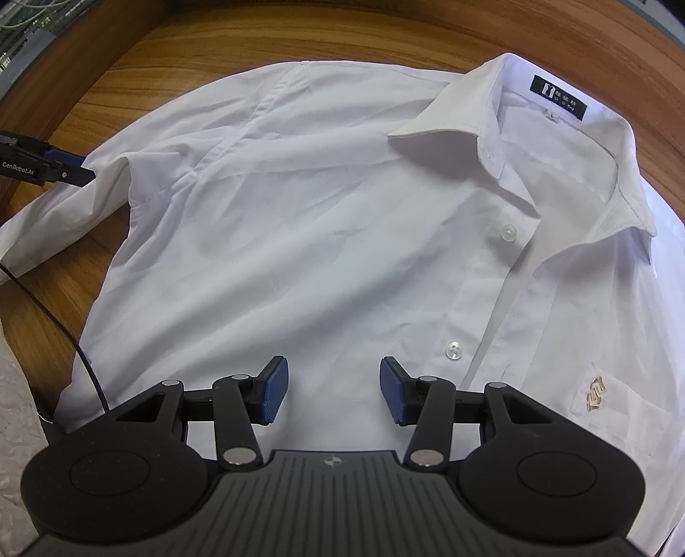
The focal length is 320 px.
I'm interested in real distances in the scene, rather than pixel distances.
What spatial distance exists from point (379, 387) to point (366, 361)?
16mm

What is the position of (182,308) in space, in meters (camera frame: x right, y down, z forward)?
(-0.099, 0.011, 0.197)

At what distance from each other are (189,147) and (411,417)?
24.8 cm

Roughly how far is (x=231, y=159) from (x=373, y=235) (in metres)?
0.12

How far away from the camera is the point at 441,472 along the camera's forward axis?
55 millimetres

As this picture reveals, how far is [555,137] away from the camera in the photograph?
0.18 m

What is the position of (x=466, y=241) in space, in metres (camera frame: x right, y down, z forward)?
(0.080, -0.030, 0.176)

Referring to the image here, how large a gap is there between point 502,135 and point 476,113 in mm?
49

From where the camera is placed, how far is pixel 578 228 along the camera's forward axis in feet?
0.54

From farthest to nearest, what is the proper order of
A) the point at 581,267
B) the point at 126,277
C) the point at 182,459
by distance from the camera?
1. the point at 126,277
2. the point at 581,267
3. the point at 182,459

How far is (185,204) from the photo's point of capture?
0.22m

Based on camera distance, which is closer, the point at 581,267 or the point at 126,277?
the point at 581,267

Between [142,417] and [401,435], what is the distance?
0.13 m

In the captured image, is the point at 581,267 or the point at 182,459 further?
the point at 581,267

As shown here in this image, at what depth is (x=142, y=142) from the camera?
24.2 centimetres

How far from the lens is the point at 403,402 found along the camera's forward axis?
0.10 meters

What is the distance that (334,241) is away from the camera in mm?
193

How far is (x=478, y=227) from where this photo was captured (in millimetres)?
174

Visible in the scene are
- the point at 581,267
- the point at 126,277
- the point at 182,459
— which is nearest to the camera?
the point at 182,459

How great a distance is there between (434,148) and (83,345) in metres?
0.31

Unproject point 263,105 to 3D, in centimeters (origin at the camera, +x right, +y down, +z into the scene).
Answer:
(-5.6, -15.5, 22.9)

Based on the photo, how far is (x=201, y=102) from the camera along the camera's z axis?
0.24m
